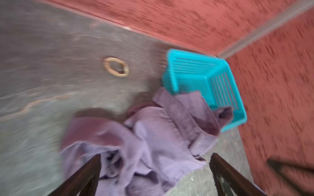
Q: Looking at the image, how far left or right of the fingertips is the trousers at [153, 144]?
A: 0.004 m left
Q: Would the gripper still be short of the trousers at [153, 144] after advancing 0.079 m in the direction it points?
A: yep
